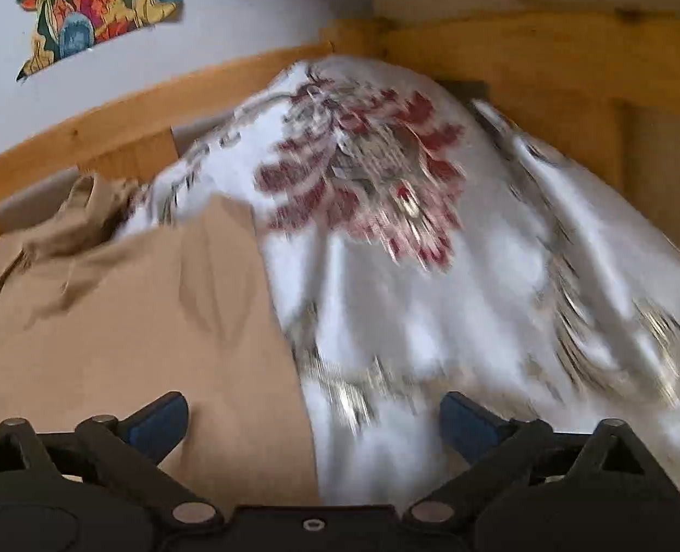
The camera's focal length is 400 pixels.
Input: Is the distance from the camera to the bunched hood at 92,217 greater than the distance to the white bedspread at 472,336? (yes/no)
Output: yes
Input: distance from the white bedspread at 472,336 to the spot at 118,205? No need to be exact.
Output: 12 in
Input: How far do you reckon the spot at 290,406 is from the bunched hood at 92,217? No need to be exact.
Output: 10 in
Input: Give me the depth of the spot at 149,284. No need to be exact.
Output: 9 in
